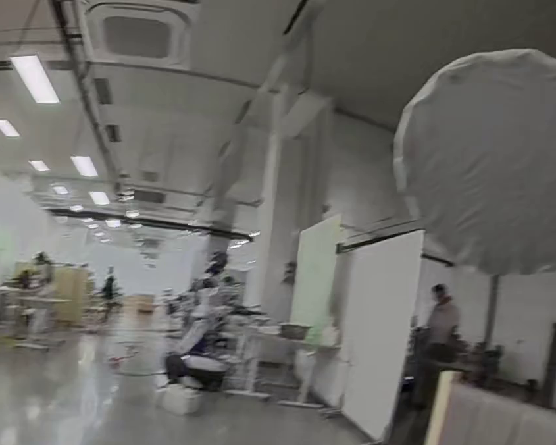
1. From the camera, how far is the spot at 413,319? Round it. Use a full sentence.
The range from the camera to the spot at 413,319 is 274 centimetres.
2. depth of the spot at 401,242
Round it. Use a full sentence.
The scene depth at the spot at 401,242 is 316 centimetres.
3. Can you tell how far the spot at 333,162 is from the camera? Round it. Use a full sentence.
In camera coordinates, the spot at 333,162 has a depth of 749 centimetres.
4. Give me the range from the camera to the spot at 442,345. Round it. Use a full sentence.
The depth of the spot at 442,345 is 396 centimetres.
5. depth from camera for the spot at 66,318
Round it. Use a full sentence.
From the lens, the spot at 66,318 is about 586 centimetres away.
